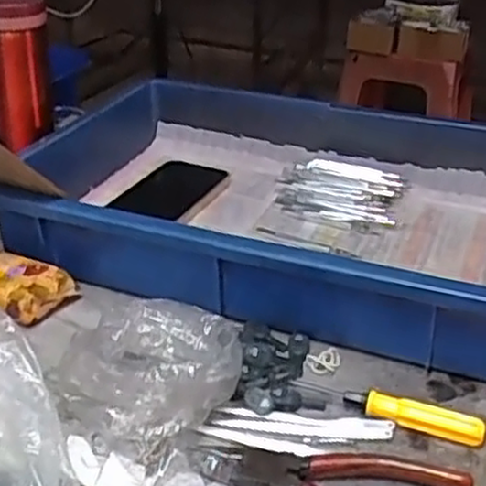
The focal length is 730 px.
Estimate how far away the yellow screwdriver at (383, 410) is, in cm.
44.9
